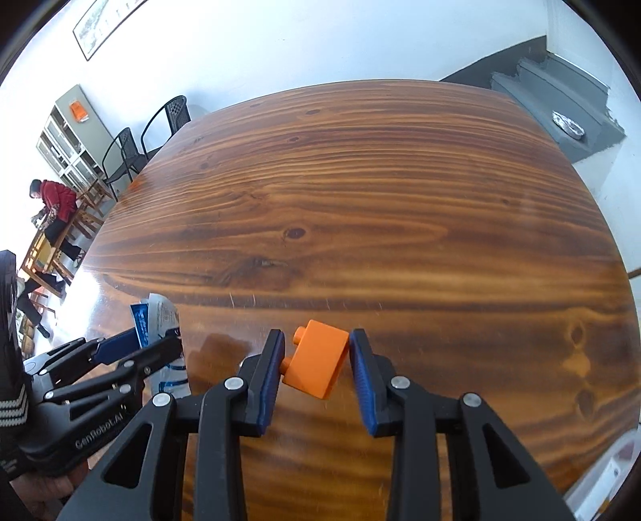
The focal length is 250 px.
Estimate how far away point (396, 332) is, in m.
0.17
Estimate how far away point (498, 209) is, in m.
0.20
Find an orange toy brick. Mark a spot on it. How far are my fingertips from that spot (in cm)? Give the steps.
Where the fingertips would meet: pixel (318, 342), depth: about 12.9 cm
Orange toy brick: pixel (312, 370), depth: about 10.1 cm
Ahead = object depth - fingertip depth = 10.1 - 12.9 = -2.8 cm
Right of the fingertips: about -0.3 cm
Down from the fingertips: about 0.5 cm
Straight-line distance = sqrt(ahead^2 + right^2 + down^2) = sqrt((-2.8)^2 + (-0.3)^2 + 0.5^2) = 2.9 cm
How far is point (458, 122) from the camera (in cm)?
29.4
